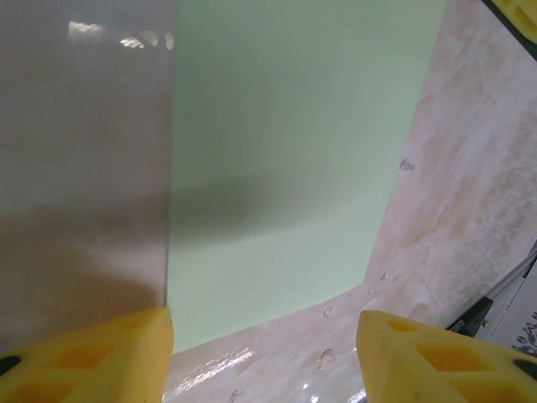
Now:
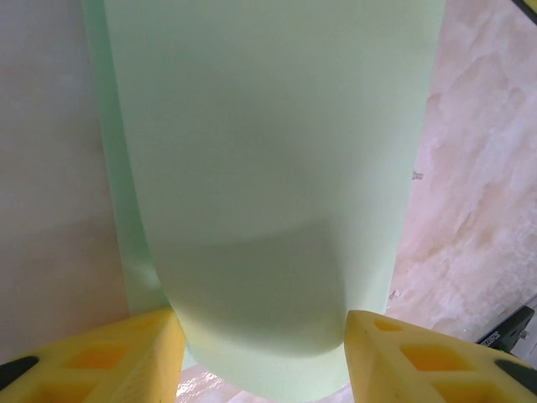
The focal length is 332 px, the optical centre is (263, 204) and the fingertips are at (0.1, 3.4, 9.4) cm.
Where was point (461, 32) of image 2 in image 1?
[451, 43]
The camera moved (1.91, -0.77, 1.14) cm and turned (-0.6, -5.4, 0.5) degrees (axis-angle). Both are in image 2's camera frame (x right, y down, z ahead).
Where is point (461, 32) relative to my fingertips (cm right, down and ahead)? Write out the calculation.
Match in image 1: (451, 43)
Lens distortion: small
Without the rotation = (451, 43) rotated by (0.6, 5.4, -0.5) degrees = (494, 27)
Disparity in x = 494 − 461 = 33 px
Pixels from centre = 494 − 263 = 231 px
Depth = (focal length × move right − pixels from centre × move ahead) ÷ disparity = (332 × 1.91 − 231 × 1.14) ÷ 33 = (634.12 − 263.34) ÷ 33 = 370.78 ÷ 33 = 11.2 cm
Right of the camera ≈ 6.8 cm
Down from the camera ≈ -5.9 cm
From the fingertips = (right, down, depth) − fingertips = (6.8, -5.9, 11.2) − (0.1, 3.4, 9.4) = (6.7, -9.3, 1.8) cm
Between the fingers? no
